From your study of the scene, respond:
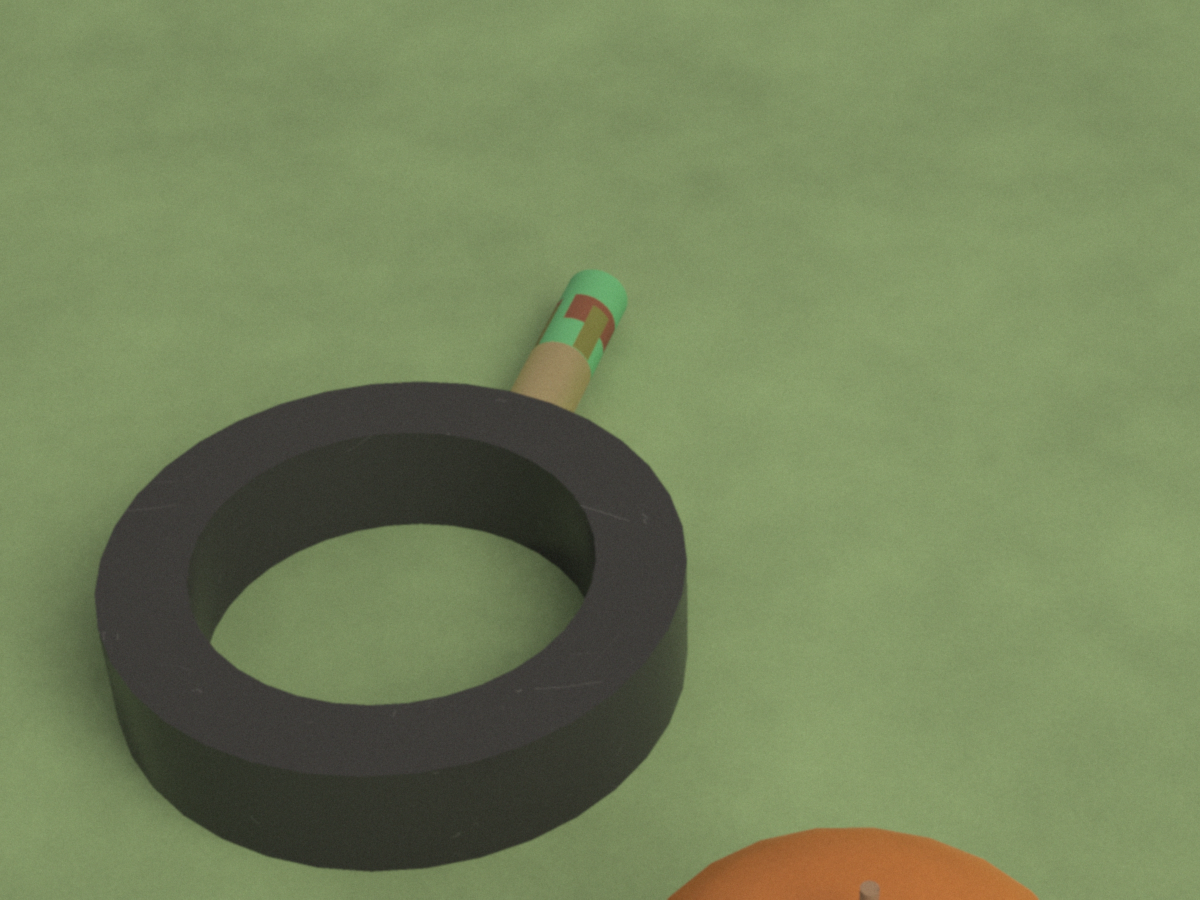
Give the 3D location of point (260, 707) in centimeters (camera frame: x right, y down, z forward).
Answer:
(-5.9, 4.5, 40.3)

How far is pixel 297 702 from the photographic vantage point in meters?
0.40

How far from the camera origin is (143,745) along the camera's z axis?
41.5cm

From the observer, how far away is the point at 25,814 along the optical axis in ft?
1.37

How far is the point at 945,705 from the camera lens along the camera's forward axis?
1.419 feet

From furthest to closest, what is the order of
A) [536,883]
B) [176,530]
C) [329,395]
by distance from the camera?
[329,395]
[176,530]
[536,883]

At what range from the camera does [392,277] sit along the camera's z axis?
54.7 cm

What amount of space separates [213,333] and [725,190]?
13.2 cm

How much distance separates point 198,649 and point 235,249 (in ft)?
0.55

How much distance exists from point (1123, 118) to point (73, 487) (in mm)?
282

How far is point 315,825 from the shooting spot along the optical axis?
0.40 metres

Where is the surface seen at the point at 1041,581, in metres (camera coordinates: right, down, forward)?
(0.087, 0.026, 0.458)

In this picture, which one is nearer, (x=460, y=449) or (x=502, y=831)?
(x=502, y=831)

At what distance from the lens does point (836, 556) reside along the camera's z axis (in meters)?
0.47

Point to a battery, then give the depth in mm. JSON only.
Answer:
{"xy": [573, 340], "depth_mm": 502}

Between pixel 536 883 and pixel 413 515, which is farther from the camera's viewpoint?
pixel 413 515

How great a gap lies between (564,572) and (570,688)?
0.06 metres

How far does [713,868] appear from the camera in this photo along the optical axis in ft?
1.07
